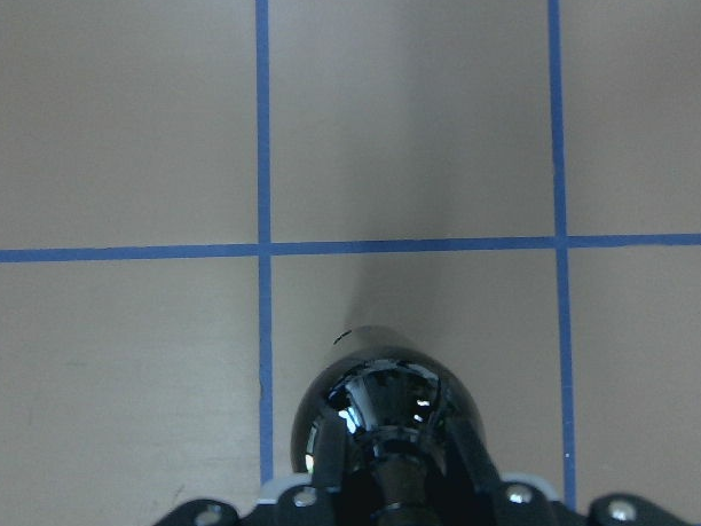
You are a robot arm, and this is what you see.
Need depth of the spot at pixel x=675, y=155 from the camera. I need it in mm. A rough figure will do. Answer in JSON. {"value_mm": 439}
Estimate how far the spot at pixel x=167, y=242 lies from the spot at pixel x=474, y=300 in the physical scene. I need it in mm. A rough figure will do. Answer in JSON. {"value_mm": 250}
What's the distance from my viewpoint to the spot at pixel x=5, y=267 in mm? A rough figure will do. Answer in JSON. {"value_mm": 415}
What depth would a depth sensor at the camera report for the spot at pixel x=606, y=234 in mm? A rough figure will do. Answer in JSON. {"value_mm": 435}
In this picture, how far from the camera is the spot at pixel x=167, y=242 in mm? A rough figure will do. Answer in JSON. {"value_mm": 420}
